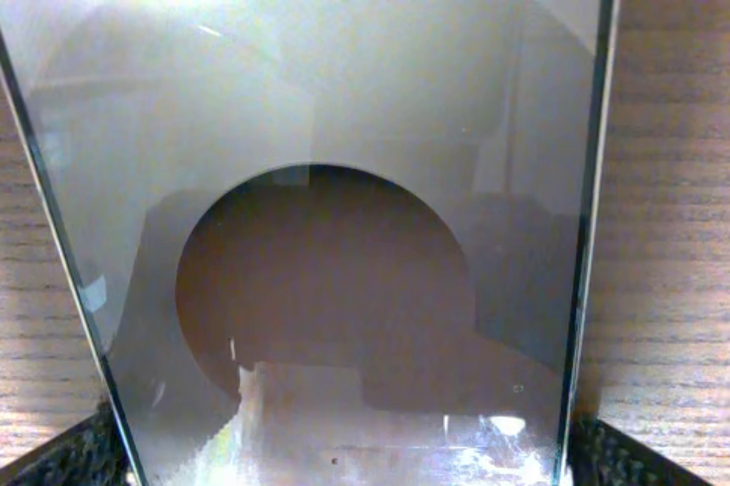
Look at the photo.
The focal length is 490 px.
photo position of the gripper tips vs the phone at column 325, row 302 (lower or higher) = lower
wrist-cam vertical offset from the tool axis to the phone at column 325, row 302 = 3 cm up
